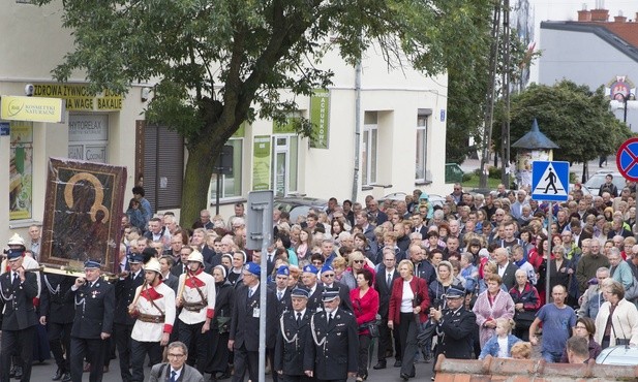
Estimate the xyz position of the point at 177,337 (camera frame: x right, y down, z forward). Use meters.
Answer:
(-1.76, 1.82, 16.58)

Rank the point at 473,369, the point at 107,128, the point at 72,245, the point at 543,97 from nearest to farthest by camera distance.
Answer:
the point at 473,369 → the point at 72,245 → the point at 107,128 → the point at 543,97

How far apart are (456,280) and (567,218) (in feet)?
27.3

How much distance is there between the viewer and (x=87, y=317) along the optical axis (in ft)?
51.2

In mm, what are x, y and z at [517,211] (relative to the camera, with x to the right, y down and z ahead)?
(4346, 441, 29141)

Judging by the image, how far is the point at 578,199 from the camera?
29.6m

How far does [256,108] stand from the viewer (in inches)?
1241

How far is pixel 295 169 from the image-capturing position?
119 feet

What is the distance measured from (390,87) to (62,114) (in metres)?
16.7

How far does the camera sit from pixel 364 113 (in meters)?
39.1

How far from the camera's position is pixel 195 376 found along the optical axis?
40.1ft

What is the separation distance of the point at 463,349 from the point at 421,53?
32.8 ft

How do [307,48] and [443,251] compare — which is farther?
[307,48]

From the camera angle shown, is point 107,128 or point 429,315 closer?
point 429,315

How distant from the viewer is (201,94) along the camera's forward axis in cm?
2538

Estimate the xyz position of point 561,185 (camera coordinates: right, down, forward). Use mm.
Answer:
(3432, -80, 18797)

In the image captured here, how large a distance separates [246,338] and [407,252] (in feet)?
17.0

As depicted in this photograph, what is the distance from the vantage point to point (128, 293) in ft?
54.1

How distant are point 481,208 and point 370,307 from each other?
1243 cm

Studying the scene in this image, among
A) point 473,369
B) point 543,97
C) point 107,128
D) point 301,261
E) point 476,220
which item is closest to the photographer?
point 473,369

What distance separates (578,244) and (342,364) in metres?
9.01

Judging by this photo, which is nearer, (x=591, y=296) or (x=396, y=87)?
(x=591, y=296)

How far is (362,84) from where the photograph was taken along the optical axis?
126 ft
